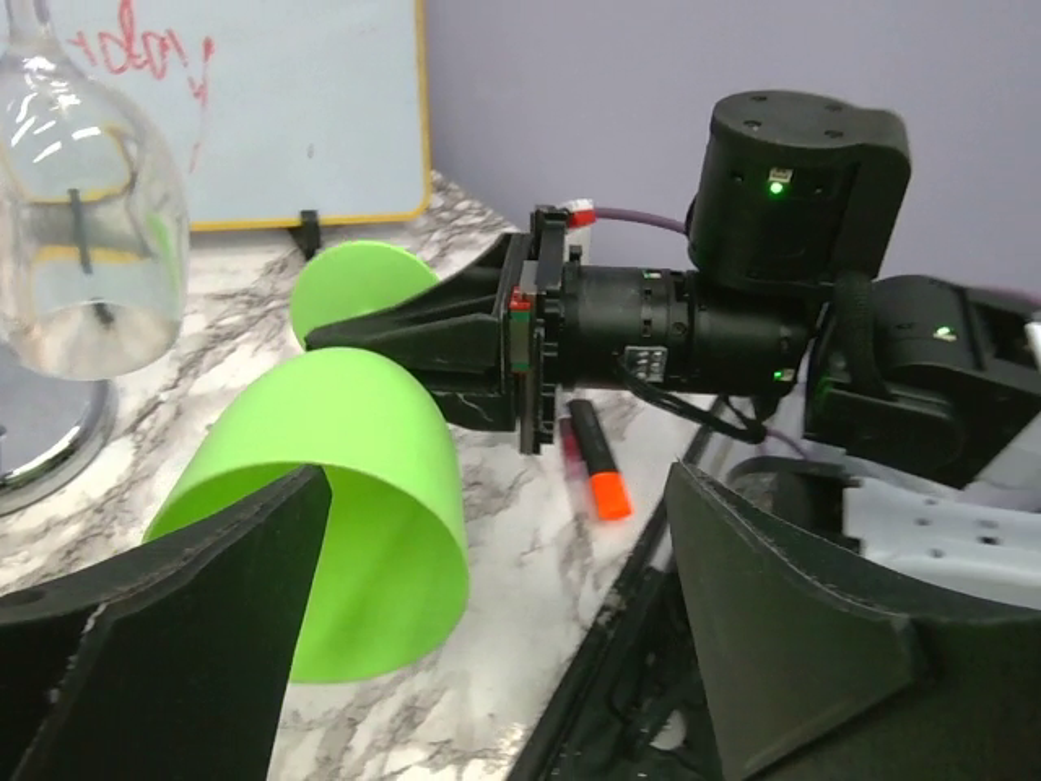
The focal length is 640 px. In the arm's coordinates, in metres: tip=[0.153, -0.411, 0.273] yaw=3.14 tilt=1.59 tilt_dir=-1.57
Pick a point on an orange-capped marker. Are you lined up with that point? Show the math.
Orange-capped marker: pixel (612, 503)
Where the gripper would land, going straight down: (340, 740)
Offset right in the image ≈ 0.165 m
Offset up in the image ≈ 0.167 m
Image right, in the arm's axes = (cos(yaw), sin(yaw)) = (cos(3.14), sin(3.14)) = (-1.000, 0.002)
Image up, in the arm's axes = (-sin(yaw), cos(yaw)) = (-0.002, -1.000)
Move = offset right · image right + offset up · image up = 0.165 · (-1.000, 0.002) + 0.167 · (-0.002, -1.000) = (-0.165, -0.167) m
Goal = tip + move = (0.153, -0.411) + (-0.165, -0.167) = (-0.012, -0.578) m
Length of the move = √((-0.165)² + (-0.167)²) = 0.235 m
Lined up (within 0.02 m)? 0.235 ≥ 0.02, so no
